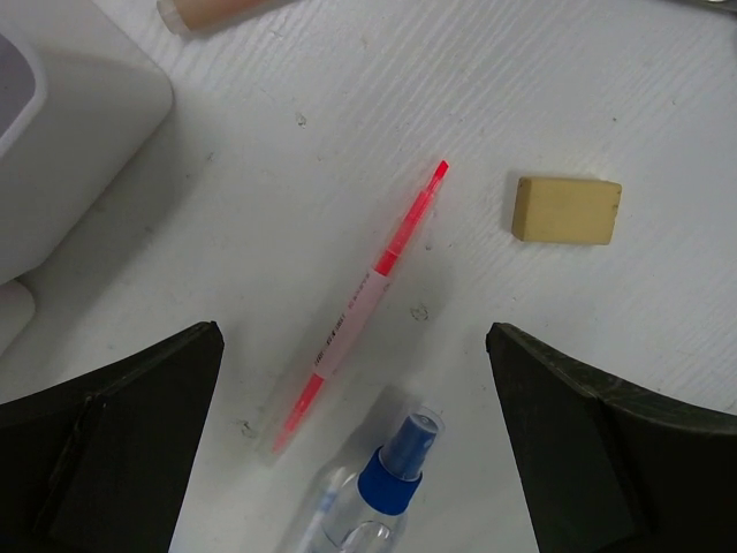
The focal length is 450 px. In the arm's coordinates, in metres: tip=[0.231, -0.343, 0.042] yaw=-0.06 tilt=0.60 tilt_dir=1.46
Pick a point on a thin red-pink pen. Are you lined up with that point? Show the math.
Thin red-pink pen: at (347, 331)
Spot straight below the gripper: (354, 308)
Gap right in the image ≈ -0.002 m
Gap up in the image ≈ -0.010 m
Image right, in the arm's axes = (cos(yaw), sin(yaw)) = (cos(-0.06), sin(-0.06)) = (0.998, -0.060)
Image up, in the arm's axes = (-sin(yaw), cos(yaw)) = (0.060, 0.998)
Move = gap right · image right + gap up · image up = -0.002 · (0.998, -0.060) + (-0.010) · (0.060, 0.998) = (-0.003, -0.010) m
Target = tip + move = (0.231, -0.343) + (-0.003, -0.010) = (0.228, -0.353) m
Distance to move = √((-0.003)² + (-0.010)²) = 0.010 m
Lined up (within 0.02 m)? 0.010 < 0.02, so yes
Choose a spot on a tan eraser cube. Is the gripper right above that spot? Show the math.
Tan eraser cube: at (556, 210)
Spot straight below the gripper: (354, 308)
Gap right in the image ≈ 0.071 m
Gap up in the image ≈ 0.037 m
Image right, in the arm's axes = (cos(yaw), sin(yaw)) = (cos(-0.06), sin(-0.06)) = (0.998, -0.060)
Image up, in the arm's axes = (-sin(yaw), cos(yaw)) = (0.060, 0.998)
Move = gap right · image right + gap up · image up = 0.071 · (0.998, -0.060) + 0.037 · (0.060, 0.998) = (0.073, 0.033) m
Target = tip + move = (0.231, -0.343) + (0.073, 0.033) = (0.304, -0.310) m
Distance to move = √(0.073² + 0.033²) = 0.080 m
Lined up (within 0.02 m)? 0.080 ≥ 0.02, so no
